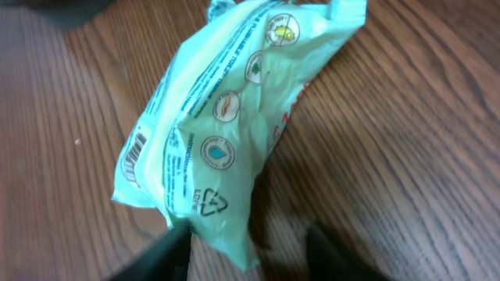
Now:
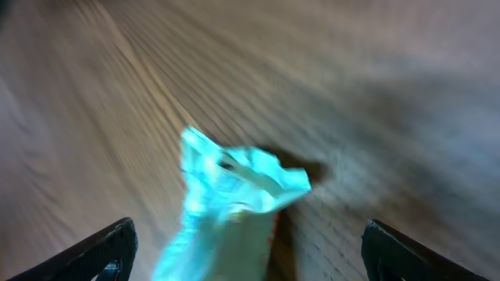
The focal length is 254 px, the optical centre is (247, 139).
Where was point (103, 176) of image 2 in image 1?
out of view
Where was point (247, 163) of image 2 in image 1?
out of view
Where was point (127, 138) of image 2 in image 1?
out of view
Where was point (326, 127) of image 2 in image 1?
out of view
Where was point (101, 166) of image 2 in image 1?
out of view
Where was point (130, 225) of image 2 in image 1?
on the gripper
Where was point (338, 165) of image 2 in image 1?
out of view
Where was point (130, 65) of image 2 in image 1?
out of view
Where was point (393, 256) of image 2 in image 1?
on the gripper
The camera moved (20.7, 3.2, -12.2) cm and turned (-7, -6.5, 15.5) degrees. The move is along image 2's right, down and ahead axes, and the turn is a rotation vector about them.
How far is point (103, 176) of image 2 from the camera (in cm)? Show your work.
Match in image 1: out of view, so can't triangulate
Depth by eye ≈ 21.1 cm
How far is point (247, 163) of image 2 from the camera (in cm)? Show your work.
Match in image 1: out of view, so can't triangulate
Depth by eye ≈ 12.5 cm
